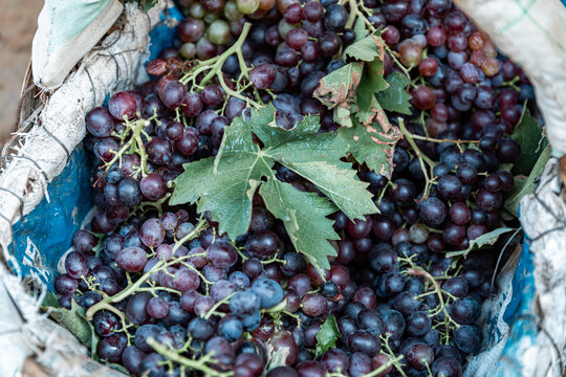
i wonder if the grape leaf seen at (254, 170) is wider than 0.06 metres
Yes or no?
Yes.
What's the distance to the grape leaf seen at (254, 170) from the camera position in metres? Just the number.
0.442
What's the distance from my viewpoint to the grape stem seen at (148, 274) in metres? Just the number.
0.412
